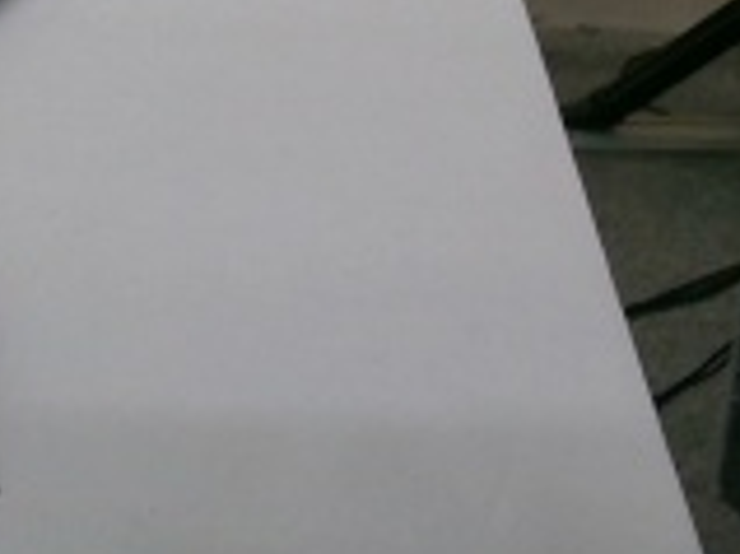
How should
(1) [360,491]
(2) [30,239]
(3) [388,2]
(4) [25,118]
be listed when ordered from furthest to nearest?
(3) [388,2]
(4) [25,118]
(2) [30,239]
(1) [360,491]

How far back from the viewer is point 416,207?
0.707 ft

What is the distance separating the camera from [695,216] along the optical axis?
1366 millimetres

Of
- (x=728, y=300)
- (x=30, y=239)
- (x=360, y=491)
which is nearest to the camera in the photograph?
(x=360, y=491)

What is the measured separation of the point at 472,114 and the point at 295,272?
0.069m

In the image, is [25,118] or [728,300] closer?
[25,118]

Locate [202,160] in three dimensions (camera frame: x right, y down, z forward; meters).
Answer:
(-0.038, -0.026, 0.222)

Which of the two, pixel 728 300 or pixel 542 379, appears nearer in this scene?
pixel 542 379

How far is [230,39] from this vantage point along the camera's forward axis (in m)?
0.260

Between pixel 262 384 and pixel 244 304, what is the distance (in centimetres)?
2.0

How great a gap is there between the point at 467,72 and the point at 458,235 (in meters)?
0.063

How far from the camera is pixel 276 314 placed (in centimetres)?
18.9

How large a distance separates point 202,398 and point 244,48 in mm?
115

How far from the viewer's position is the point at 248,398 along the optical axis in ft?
0.570

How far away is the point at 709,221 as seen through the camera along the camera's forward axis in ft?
4.468

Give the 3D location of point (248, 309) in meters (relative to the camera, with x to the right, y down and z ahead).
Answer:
(-0.023, 0.006, 0.189)

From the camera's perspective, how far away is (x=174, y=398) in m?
0.173

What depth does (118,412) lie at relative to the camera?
0.170m

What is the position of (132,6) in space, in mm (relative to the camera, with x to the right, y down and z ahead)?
(-65, -73, 270)

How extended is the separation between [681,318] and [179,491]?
1.134m

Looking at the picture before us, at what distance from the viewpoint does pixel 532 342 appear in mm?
189

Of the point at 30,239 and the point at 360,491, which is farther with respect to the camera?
the point at 30,239

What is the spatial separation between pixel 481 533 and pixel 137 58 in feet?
0.503
